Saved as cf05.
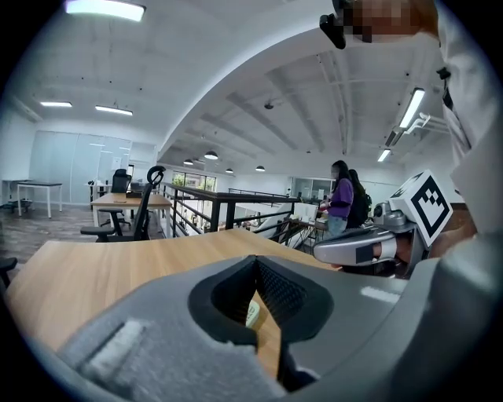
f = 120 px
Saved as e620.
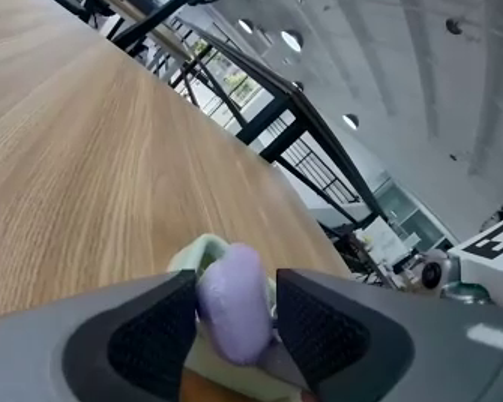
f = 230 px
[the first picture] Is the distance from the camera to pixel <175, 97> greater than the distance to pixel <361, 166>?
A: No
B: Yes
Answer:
A
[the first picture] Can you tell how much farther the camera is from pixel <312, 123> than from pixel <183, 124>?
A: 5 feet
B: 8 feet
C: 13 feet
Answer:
A
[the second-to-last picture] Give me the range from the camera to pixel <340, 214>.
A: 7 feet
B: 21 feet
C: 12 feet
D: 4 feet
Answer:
D
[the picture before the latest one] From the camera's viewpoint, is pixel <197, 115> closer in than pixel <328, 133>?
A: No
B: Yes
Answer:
B
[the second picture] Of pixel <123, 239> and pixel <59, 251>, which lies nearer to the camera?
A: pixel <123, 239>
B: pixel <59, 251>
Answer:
B
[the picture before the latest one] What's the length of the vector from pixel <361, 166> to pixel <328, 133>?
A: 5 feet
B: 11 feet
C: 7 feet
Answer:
C
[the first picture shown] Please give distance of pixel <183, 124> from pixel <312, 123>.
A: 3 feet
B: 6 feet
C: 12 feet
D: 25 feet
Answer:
C
